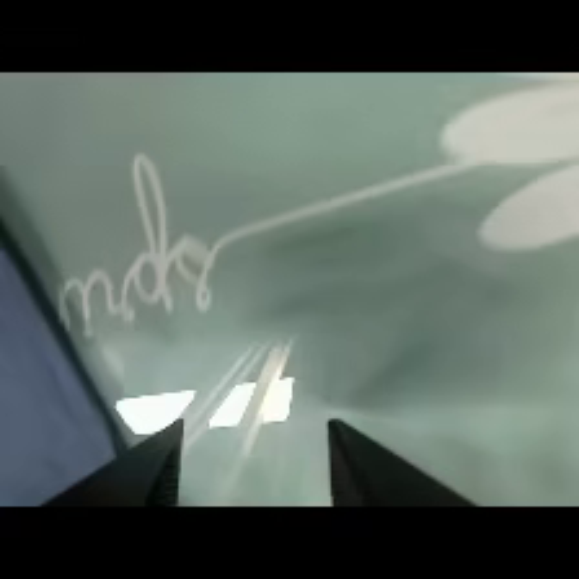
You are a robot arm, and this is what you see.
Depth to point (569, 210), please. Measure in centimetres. I'd estimate 13.3 centimetres.
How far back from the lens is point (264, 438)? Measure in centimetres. Around 21.5 centimetres.
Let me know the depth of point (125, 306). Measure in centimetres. Maybe 20.8 centimetres.
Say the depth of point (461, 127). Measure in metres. I'd estimate 0.132 metres.
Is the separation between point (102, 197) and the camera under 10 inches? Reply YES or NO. YES.
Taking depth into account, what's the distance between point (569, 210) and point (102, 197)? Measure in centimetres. It comes to 13.0 centimetres.
